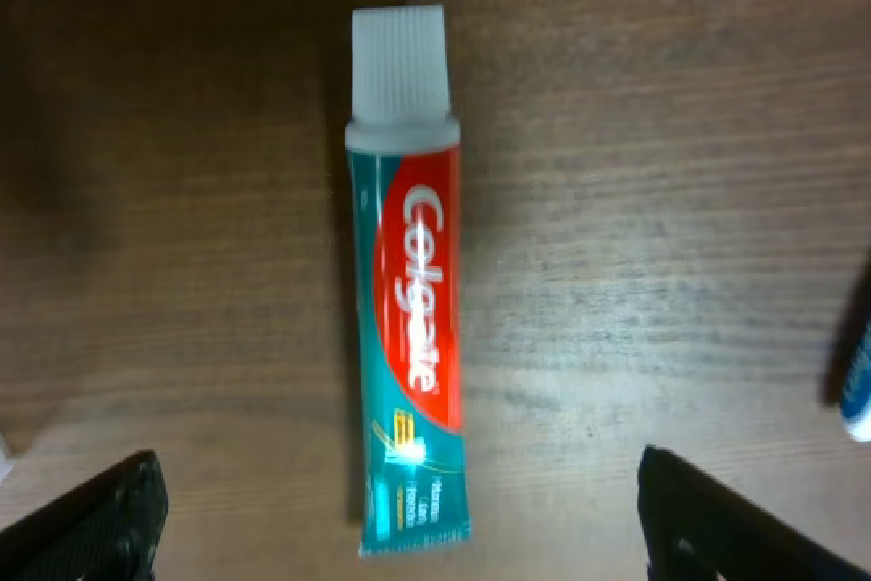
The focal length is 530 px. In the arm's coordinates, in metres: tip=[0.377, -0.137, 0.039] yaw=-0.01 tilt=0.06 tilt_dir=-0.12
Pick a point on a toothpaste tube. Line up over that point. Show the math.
Toothpaste tube: at (402, 129)
Where the gripper would land: (381, 387)
Error right in the image ~ 0.004 m
Error up in the image ~ 0.057 m
Image right, in the arm's axes = (cos(yaw), sin(yaw)) = (cos(-0.01), sin(-0.01)) = (1.000, -0.010)
Image up, in the arm's axes = (-sin(yaw), cos(yaw)) = (0.010, 1.000)
Move = error right * image right + error up * image up = 0.004 * (1.000, -0.010) + 0.057 * (0.010, 1.000) = (0.005, 0.057) m
Goal = tip + move = (0.377, -0.137) + (0.005, 0.057) = (0.382, -0.080) m
Distance to move = sqrt(0.005**2 + 0.057**2) = 0.057 m
Lined up before moving (within 0.02 m)? 0.057 >= 0.02, so no
